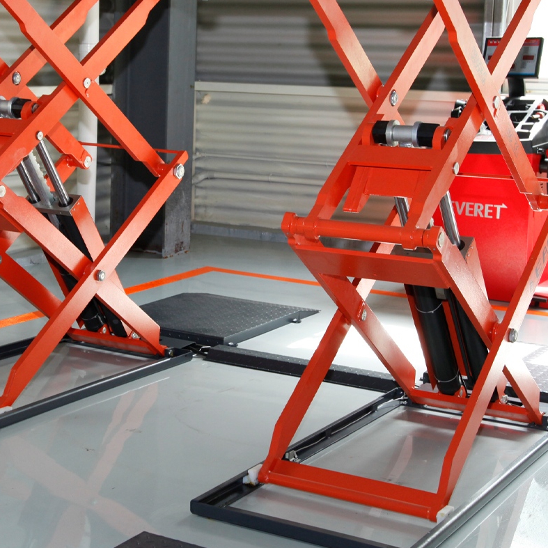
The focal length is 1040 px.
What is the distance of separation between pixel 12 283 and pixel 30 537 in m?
1.56

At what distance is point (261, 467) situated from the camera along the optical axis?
363 cm

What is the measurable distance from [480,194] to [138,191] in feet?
8.57

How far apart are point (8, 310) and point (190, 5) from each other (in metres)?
2.84

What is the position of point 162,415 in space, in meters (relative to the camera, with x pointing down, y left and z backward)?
(0.58, 0.46, -4.34)

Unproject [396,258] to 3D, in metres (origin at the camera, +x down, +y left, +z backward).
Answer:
(-0.05, -0.38, -3.30)

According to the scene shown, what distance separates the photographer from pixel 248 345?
542cm

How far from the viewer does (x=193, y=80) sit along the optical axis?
7706 mm

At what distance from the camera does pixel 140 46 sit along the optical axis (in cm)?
744

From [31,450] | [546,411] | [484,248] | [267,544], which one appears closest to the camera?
[267,544]

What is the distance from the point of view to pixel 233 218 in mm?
8839

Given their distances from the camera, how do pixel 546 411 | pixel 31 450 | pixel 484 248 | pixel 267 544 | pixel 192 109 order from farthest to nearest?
pixel 192 109 → pixel 484 248 → pixel 546 411 → pixel 31 450 → pixel 267 544

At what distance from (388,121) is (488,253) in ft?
9.48

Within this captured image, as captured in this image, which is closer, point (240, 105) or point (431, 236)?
point (431, 236)

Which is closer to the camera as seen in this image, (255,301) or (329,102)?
(255,301)

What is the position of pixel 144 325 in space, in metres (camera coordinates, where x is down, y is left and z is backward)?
(0.25, 0.62, -4.95)

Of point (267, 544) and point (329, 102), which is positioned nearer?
point (267, 544)

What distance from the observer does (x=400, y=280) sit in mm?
3413

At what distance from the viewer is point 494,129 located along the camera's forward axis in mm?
3648

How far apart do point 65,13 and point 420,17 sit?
4.27 m

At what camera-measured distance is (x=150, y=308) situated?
5944 mm

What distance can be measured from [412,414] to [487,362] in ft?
3.07

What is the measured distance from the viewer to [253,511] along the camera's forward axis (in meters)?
3.42
